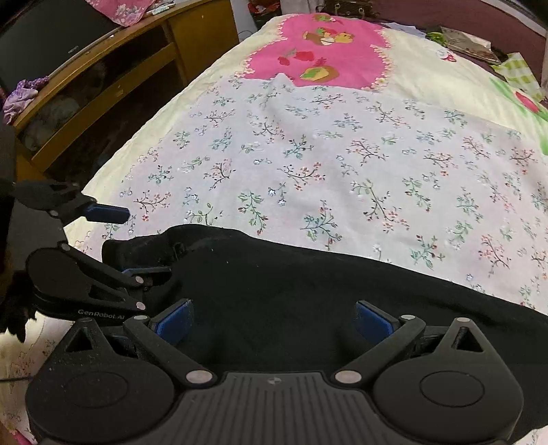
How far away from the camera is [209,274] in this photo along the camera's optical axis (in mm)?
230

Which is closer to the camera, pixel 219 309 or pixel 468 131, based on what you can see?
pixel 219 309

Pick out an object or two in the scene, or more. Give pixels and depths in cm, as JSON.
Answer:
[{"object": "pants", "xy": [308, 294], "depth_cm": 22.3}]

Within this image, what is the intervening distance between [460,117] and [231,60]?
0.523m

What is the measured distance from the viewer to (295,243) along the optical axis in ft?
0.862

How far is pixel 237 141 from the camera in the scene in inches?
13.73

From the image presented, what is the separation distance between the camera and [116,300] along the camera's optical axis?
5.42 inches

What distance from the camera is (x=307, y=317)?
0.216 m

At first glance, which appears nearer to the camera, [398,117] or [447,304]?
[447,304]

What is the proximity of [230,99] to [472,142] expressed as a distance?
1.434 ft

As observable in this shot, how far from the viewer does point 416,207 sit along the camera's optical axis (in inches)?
10.41

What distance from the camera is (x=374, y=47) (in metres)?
0.435

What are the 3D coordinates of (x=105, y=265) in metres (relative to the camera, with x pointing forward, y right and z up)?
(0.149, -0.121, -0.018)

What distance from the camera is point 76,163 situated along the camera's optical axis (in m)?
0.733

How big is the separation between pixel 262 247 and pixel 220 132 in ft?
0.759

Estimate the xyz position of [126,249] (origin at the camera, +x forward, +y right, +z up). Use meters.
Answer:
(0.244, -0.165, -0.011)

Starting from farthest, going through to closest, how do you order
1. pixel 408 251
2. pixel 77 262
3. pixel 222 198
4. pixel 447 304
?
pixel 222 198, pixel 408 251, pixel 447 304, pixel 77 262

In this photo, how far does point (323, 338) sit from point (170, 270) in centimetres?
15.3
